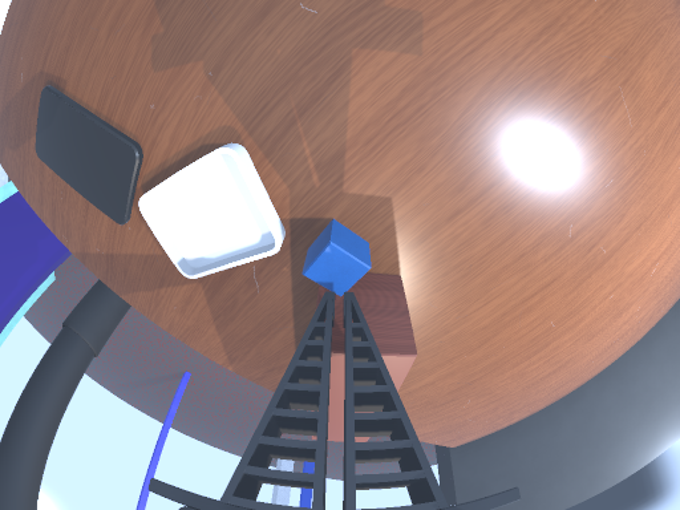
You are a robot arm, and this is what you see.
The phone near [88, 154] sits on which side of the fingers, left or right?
Hmm, left.
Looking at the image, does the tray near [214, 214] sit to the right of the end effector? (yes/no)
no
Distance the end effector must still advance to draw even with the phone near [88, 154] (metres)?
0.036 m more.
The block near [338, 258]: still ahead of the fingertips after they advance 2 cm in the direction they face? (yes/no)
no
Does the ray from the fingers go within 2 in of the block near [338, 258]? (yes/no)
yes
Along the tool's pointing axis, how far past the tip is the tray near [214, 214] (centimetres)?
About 3.9 cm.
